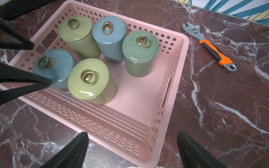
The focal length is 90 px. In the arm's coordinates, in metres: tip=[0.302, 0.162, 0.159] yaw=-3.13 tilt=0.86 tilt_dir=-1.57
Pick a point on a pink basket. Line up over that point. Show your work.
Pink basket: pixel (185, 43)
Spot straight below the gripper: (132, 129)
Gap right in the picture ≈ 0.116 m
Gap up in the picture ≈ 0.165 m
Picture right, in the arm's axes = (cos(yaw), sin(yaw)) = (cos(-3.13), sin(-3.13)) = (-1.000, -0.012)
Picture up, in the arm's axes = (-sin(yaw), cos(yaw)) = (0.012, -1.000)
Move = gap right × picture right + gap up × picture up = 0.116 × (-1.000, -0.012) + 0.165 × (0.012, -1.000) = (-0.114, -0.166) m
Goal = tip + move = (0.302, 0.162) + (-0.114, -0.166) = (0.188, -0.004) m
Length of the move = √((-0.114)² + (-0.166)²) = 0.201 m
Lined up already (within 0.02 m)? 0.201 ≥ 0.02, so no
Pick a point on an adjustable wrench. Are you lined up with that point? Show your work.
Adjustable wrench: pixel (209, 46)
Spot straight below the gripper: (132, 129)
Gap right in the picture ≈ 0.236 m
Gap up in the picture ≈ 0.216 m
Picture right, in the arm's axes = (cos(yaw), sin(yaw)) = (cos(-3.13), sin(-3.13)) = (-1.000, -0.012)
Picture up, in the arm's axes = (-sin(yaw), cos(yaw)) = (0.012, -1.000)
Move = gap right × picture right + gap up × picture up = 0.236 × (-1.000, -0.012) + 0.216 × (0.012, -1.000) = (-0.233, -0.219) m
Goal = tip + move = (0.302, 0.162) + (-0.233, -0.219) = (0.069, -0.057) m
Length of the move = √((-0.233)² + (-0.219)²) = 0.320 m
Lined up (within 0.02 m)? 0.320 ≥ 0.02, so no
